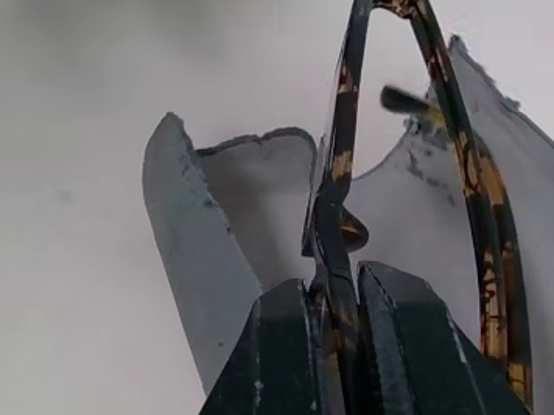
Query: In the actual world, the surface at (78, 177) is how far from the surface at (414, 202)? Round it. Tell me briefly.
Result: Approximately 11 cm.
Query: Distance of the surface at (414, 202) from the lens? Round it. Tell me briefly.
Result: Depth: 18 cm.
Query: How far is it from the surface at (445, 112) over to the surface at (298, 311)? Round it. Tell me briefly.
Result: Just about 7 cm.
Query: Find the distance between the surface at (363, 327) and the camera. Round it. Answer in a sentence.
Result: I'd estimate 8 cm.
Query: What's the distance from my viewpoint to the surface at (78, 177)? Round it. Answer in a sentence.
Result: It's about 20 cm away.
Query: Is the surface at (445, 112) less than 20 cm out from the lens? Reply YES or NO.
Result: YES
